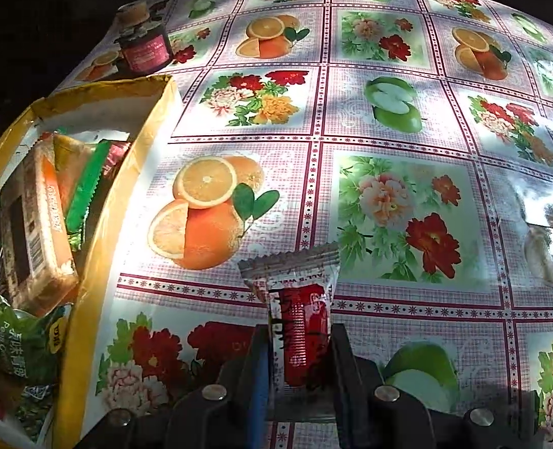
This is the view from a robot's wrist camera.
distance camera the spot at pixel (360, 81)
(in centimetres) 26.3 cm
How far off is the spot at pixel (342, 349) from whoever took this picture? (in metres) 0.095 m
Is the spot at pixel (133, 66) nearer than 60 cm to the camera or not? yep
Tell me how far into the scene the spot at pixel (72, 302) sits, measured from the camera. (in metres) 0.128 m
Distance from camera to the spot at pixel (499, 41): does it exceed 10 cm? yep
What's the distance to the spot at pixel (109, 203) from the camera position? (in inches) 6.2 in
